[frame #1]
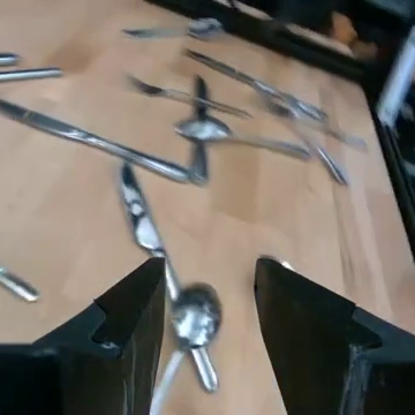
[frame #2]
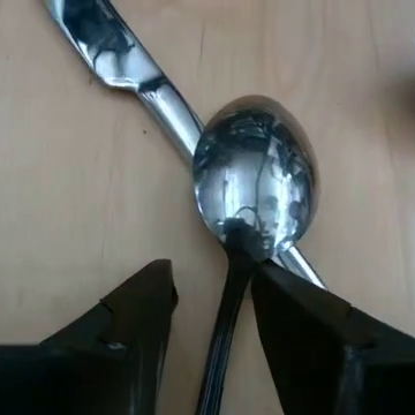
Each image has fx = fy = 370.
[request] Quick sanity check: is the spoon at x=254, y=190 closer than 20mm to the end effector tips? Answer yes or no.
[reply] no
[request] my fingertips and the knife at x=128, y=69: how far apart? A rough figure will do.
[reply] approx. 65mm
